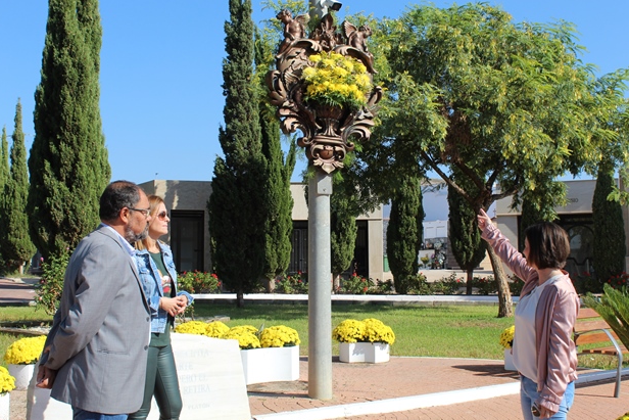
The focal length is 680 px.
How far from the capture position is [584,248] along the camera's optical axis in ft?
91.6

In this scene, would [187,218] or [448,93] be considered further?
[187,218]

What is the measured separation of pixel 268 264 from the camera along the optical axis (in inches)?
853

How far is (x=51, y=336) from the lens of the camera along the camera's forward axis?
10.6 feet

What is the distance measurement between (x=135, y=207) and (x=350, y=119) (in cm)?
404

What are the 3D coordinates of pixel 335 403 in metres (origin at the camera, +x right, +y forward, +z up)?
(0.21, 6.85, -1.93)

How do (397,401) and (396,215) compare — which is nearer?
(397,401)

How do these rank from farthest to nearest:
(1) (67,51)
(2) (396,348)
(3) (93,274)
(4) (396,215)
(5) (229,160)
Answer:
(4) (396,215), (5) (229,160), (1) (67,51), (2) (396,348), (3) (93,274)

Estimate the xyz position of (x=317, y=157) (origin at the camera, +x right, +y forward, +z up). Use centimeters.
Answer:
(3, 705, 54)

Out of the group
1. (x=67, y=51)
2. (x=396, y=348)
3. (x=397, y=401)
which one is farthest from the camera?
(x=67, y=51)

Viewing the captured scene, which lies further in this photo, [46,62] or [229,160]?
[229,160]

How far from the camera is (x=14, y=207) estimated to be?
111 ft

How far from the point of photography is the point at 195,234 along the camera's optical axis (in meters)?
26.2

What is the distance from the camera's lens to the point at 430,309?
19963 millimetres

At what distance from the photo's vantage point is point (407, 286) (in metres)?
25.1

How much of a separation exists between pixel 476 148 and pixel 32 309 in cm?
1214

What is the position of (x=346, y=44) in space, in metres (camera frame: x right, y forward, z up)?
(0.34, 7.25, 1.76)

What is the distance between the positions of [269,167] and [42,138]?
8059 mm

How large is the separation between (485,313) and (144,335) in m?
15.9

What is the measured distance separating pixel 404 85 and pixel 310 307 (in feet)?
26.0

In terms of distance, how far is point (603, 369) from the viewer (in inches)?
375

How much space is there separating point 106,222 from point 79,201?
1158cm

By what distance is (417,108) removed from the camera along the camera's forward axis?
44.4 feet
